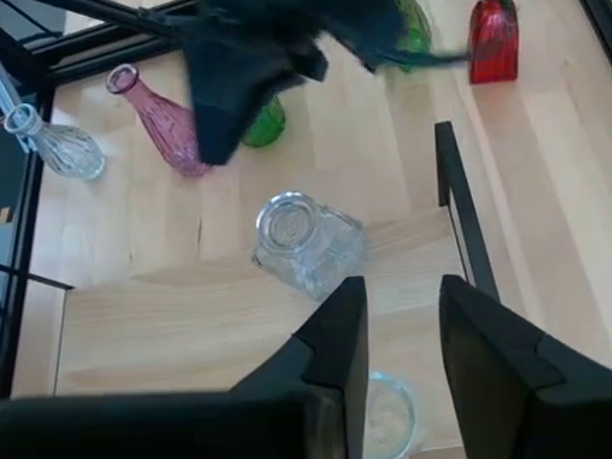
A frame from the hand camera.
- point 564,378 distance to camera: 6 centimeters
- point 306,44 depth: 26 centimeters
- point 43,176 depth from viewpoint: 65 centimeters
